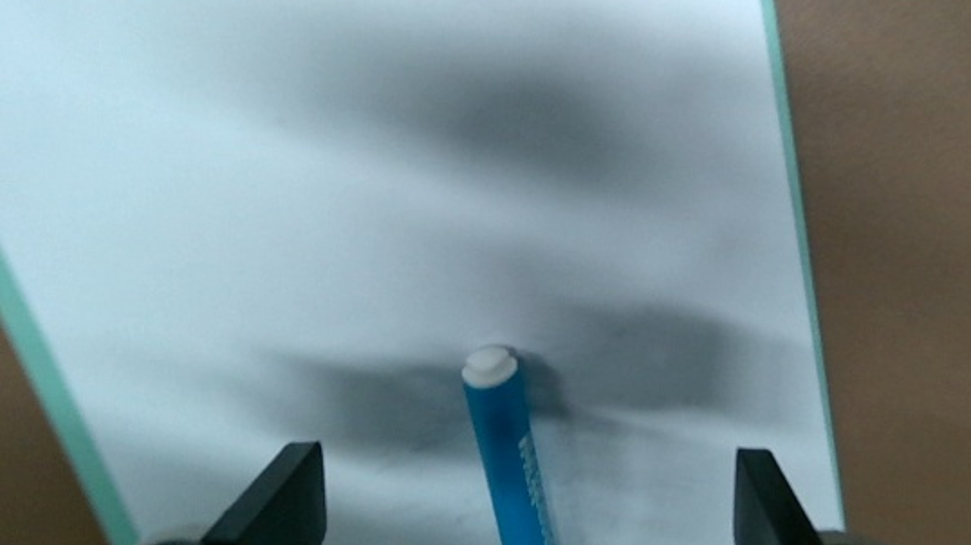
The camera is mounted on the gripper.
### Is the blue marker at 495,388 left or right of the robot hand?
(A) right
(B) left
(B)

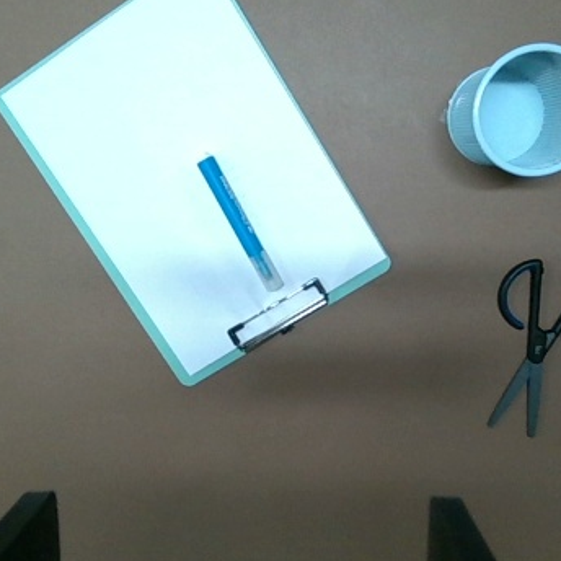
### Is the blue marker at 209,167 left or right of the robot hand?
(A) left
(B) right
(A)

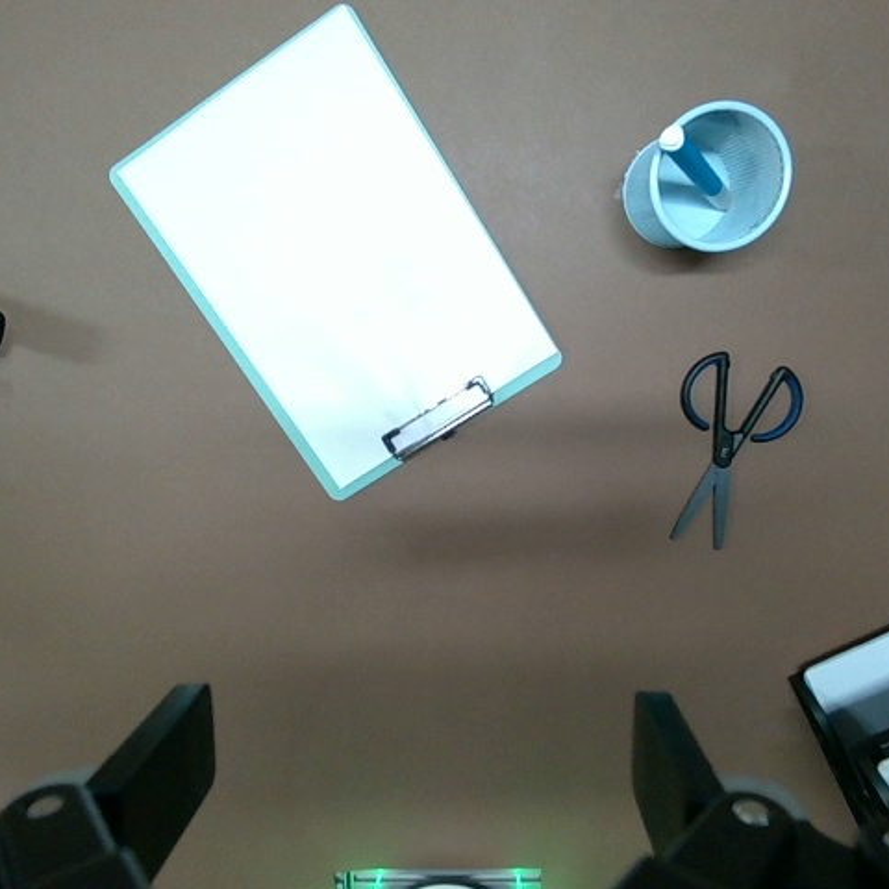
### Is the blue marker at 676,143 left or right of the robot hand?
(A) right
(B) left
(A)

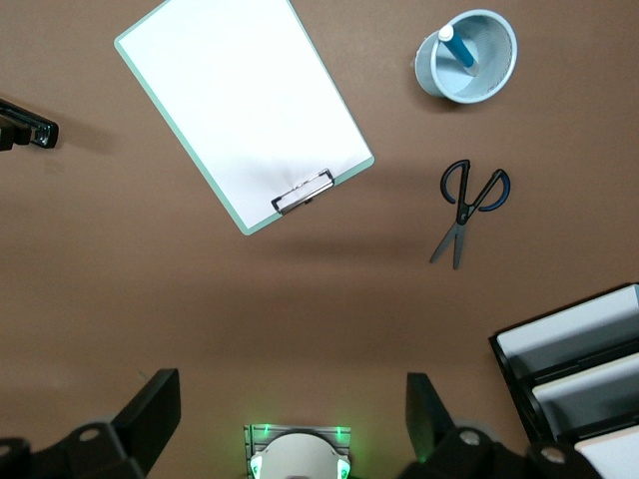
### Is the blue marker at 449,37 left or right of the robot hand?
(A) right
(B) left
(A)

